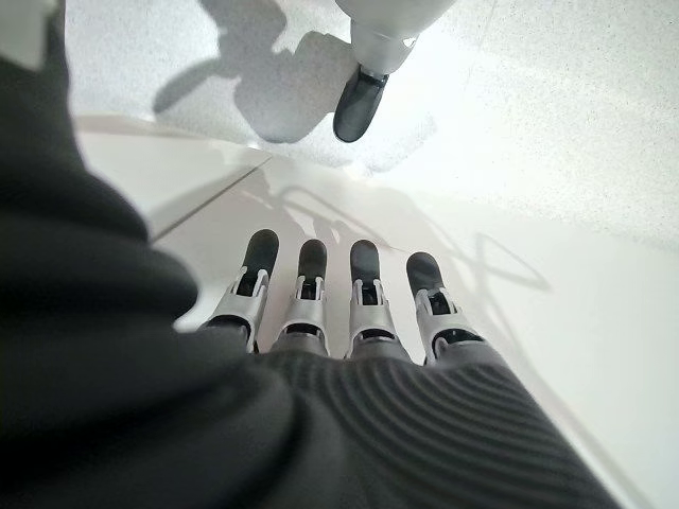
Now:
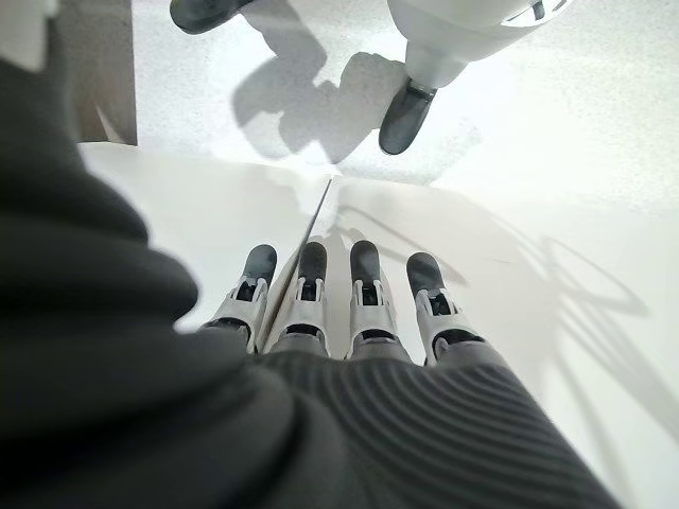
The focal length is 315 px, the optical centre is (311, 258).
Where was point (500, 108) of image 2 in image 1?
[446, 108]
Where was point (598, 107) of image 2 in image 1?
[535, 118]
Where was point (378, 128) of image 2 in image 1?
[332, 113]
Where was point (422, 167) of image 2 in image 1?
[369, 157]
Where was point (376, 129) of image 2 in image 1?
[330, 113]
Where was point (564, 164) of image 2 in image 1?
[499, 170]
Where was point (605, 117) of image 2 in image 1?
[540, 128]
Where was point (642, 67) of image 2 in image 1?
[580, 83]
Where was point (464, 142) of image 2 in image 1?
[410, 138]
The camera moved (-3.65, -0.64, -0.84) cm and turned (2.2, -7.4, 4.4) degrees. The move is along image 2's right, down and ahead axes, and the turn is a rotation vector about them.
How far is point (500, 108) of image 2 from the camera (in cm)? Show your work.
In image 1: (446, 108)
Lens distortion: small
Corrected for the turn = (446, 108) rotated by (-2.2, 7.4, -4.4) degrees = (482, 102)
Parallax in x = 482 - 500 = -18 px
Pixels from centre = 482 - 311 = 171 px
Depth = (focal length × move right - pixels from centre × move ahead) / parallax = (315 × (-3.65) - 171 × (-0.84)) / (-18) = (-1149.75 - (-143.64)) / (-18) = -1006.11 / (-18) = 55.9 cm
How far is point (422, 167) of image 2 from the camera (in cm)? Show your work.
In image 1: (369, 157)
Lens distortion: small
Corrected for the turn = (369, 157) rotated by (-2.2, 7.4, -4.4) degrees = (404, 161)
Parallax in x = 404 - 422 = -18 px
Pixels from centre = 404 - 311 = 93 px
Depth = (focal length × move right - pixels from centre × move ahead) / parallax = (315 × (-3.65) - 93 × (-0.84)) / (-18) = (-1149.75 - (-78.12)) / (-18) = -1071.63 / (-18) = 59.5 cm
